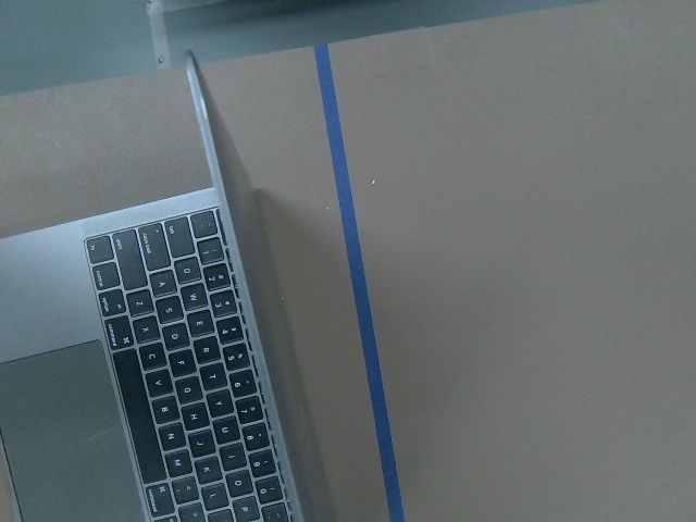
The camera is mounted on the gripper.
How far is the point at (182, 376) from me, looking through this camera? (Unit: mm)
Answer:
~357 mm
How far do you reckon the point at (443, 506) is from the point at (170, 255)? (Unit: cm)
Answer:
~26.6 cm
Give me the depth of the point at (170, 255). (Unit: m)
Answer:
~0.358 m
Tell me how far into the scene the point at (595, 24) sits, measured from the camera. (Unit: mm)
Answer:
~367 mm
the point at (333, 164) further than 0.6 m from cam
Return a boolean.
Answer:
false
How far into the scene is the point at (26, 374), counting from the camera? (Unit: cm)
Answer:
~35.6 cm
